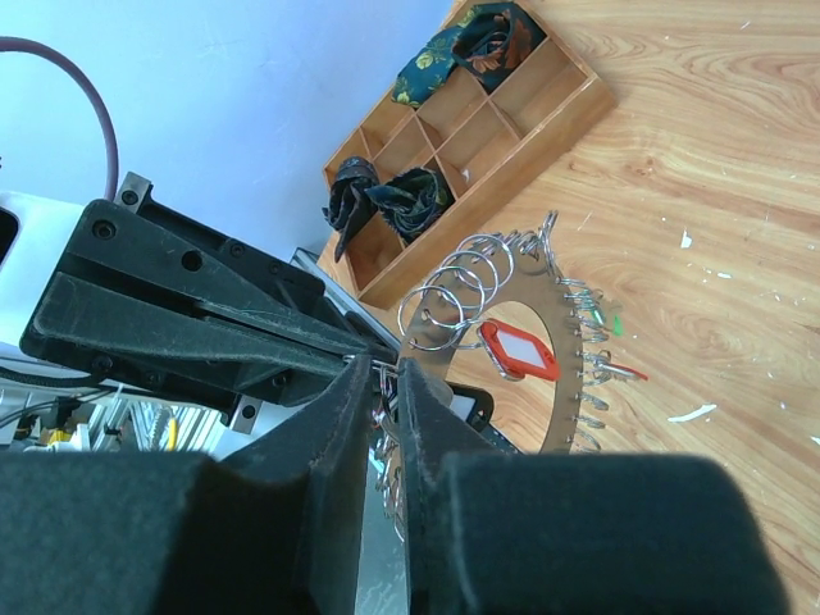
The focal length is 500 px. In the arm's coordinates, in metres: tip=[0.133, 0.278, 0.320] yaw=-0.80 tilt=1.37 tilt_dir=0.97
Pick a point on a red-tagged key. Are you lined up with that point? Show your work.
Red-tagged key: at (519, 352)
Where the gripper would land, going straight down: (483, 398)
Gap right in the picture ≈ 0.014 m
Gap up in the picture ≈ 0.016 m
Picture right, in the arm's axes = (cos(yaw), sin(yaw)) = (cos(-0.80), sin(-0.80)) = (0.697, -0.717)
Picture up, in the arm's axes = (-sin(yaw), cos(yaw)) = (0.717, 0.697)
Move = gap right · picture right + gap up · picture up = 0.014 · (0.697, -0.717) + 0.016 · (0.717, 0.697) = (0.021, 0.001) m
Target = tip + move = (0.133, 0.278) + (0.021, 0.001) = (0.154, 0.279) m
Distance to move = √(0.021² + 0.001²) = 0.021 m
Lined up (within 0.02 m)? 0.021 ≥ 0.02, so no
